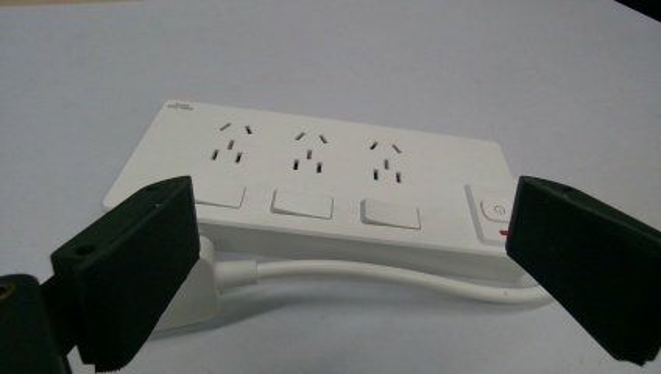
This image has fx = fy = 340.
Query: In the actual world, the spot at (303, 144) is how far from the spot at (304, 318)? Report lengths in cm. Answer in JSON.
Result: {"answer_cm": 9.5}
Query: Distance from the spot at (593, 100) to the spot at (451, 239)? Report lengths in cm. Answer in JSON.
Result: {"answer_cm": 25.9}
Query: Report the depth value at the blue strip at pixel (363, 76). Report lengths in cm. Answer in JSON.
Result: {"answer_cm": null}
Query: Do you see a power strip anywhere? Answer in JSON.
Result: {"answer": true}
